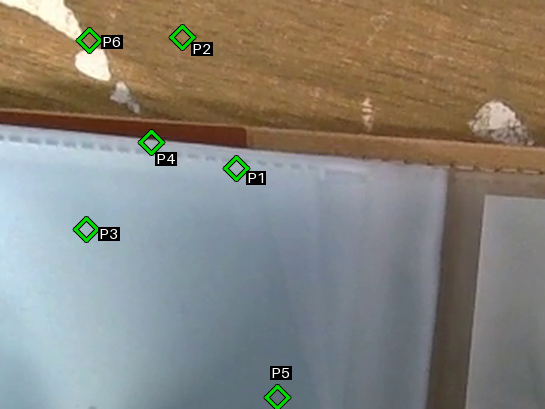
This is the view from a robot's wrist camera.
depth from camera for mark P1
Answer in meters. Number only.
0.091
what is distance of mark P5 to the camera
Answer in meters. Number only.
0.090
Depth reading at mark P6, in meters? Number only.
0.102
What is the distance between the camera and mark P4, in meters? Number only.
0.093
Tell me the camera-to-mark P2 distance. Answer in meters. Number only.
0.100
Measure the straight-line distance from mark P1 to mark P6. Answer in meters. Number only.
0.029
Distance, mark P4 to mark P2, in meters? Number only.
0.017
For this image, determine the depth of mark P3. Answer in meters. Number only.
0.093
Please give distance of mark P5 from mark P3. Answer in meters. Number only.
0.033
